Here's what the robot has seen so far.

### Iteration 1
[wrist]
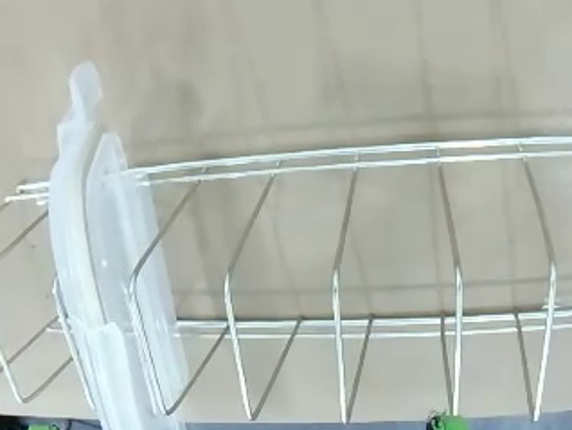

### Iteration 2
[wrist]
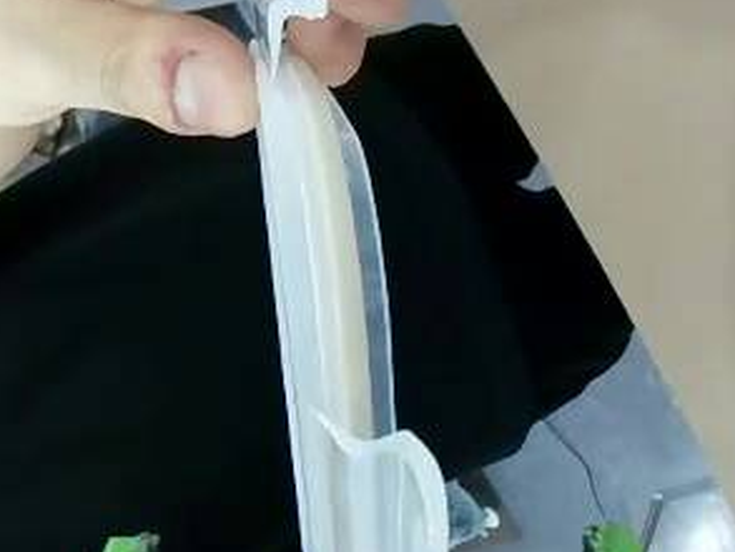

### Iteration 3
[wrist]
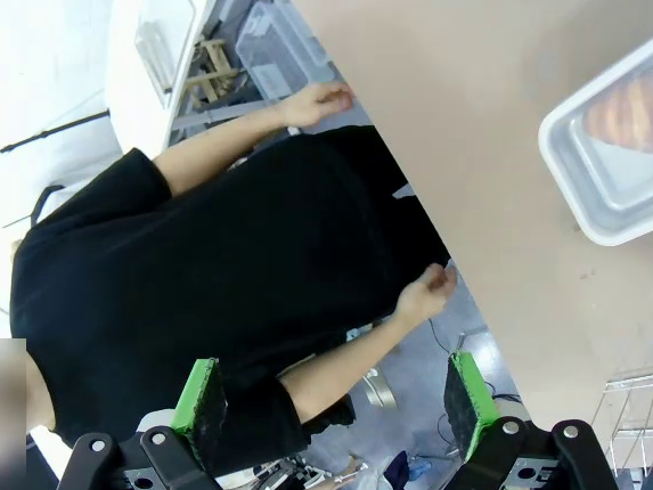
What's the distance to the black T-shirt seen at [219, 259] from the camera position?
521 mm
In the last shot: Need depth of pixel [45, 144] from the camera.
2123 mm
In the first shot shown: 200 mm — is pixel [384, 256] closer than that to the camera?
no
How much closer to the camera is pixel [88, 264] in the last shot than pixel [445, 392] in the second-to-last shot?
152 mm
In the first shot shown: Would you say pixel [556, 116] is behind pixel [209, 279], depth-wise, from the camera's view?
no
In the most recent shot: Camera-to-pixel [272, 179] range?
582 mm
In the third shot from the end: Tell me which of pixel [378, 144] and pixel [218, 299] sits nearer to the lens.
pixel [378, 144]
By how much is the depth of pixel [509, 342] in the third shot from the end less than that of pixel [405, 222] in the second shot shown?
291 mm
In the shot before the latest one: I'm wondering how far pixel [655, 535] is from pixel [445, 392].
1404 mm
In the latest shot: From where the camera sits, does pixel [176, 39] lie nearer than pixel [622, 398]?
no
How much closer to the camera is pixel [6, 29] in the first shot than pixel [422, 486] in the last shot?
1962 mm
